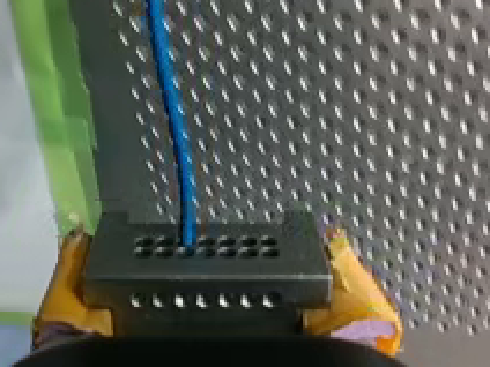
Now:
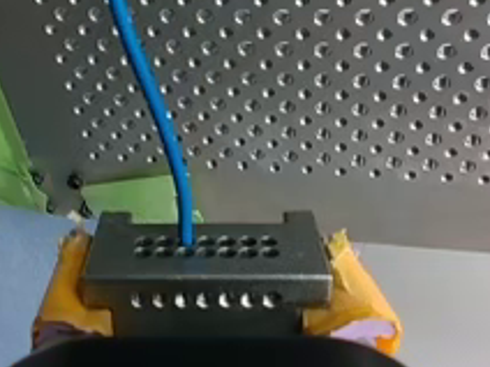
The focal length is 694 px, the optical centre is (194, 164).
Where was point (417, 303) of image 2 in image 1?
out of view
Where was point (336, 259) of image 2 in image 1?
on the gripper
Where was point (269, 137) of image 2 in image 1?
hidden
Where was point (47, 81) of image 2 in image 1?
hidden
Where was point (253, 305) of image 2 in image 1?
moved
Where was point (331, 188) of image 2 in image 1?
hidden
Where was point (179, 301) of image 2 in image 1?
moved
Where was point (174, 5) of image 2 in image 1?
[258, 196]
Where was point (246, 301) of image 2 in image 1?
moved
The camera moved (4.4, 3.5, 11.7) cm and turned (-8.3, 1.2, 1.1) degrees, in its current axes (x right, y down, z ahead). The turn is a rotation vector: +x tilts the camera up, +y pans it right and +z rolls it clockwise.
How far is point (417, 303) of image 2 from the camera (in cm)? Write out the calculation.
Same point in image 1: out of view, so can't triangulate
Depth ≈ 50.7 cm
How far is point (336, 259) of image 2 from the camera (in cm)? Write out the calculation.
Same point in image 1: it moves with the camera, so can't triangulate
Depth ≈ 12.4 cm
